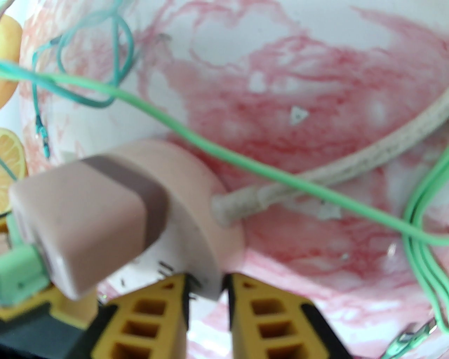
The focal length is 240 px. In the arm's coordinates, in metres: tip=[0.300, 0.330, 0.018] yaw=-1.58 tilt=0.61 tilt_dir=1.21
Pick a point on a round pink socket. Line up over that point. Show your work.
Round pink socket: at (189, 175)
Where the gripper would land: (216, 286)
Gap right in the image ≈ -0.015 m
Gap up in the image ≈ 0.045 m
Image right, in the arm's axes = (cos(yaw), sin(yaw)) = (cos(-1.58), sin(-1.58)) = (-0.009, -1.000)
Image up, in the arm's axes = (-sin(yaw), cos(yaw)) = (1.000, -0.009)
Move = gap right × image right + gap up × image up = -0.015 × (-0.009, -1.000) + 0.045 × (1.000, -0.009) = (0.045, 0.015) m
New position = tip + move = (0.300, 0.330) + (0.045, 0.015) = (0.345, 0.345) m
Distance to move = √(0.045² + 0.015²) = 0.047 m
Already lined up (within 0.02 m)? 0.047 ≥ 0.02, so no
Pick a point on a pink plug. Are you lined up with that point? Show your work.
Pink plug: at (84, 217)
Where the gripper would land: (216, 286)
Gap right in the image ≈ -0.016 m
Gap up in the image ≈ 0.045 m
Image right, in the arm's axes = (cos(yaw), sin(yaw)) = (cos(-1.58), sin(-1.58)) = (-0.009, -1.000)
Image up, in the arm's axes = (-sin(yaw), cos(yaw)) = (1.000, -0.009)
Move = gap right × image right + gap up × image up = -0.016 × (-0.009, -1.000) + 0.045 × (1.000, -0.009) = (0.045, 0.016) m
New position = tip + move = (0.300, 0.330) + (0.045, 0.016) = (0.345, 0.346) m
Distance to move = √(0.045² + 0.016²) = 0.048 m
Lined up (within 0.02 m)? 0.048 ≥ 0.02, so no
